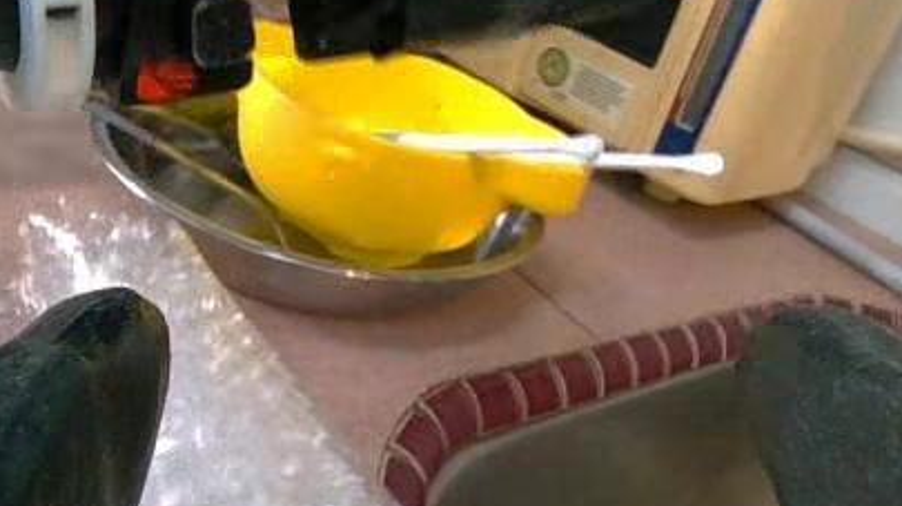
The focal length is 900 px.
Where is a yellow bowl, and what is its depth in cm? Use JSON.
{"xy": [386, 206], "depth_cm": 28.1}
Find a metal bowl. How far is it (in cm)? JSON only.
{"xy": [179, 161], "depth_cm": 30.4}
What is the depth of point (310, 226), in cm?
29.3
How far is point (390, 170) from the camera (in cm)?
27.3
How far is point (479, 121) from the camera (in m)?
0.338
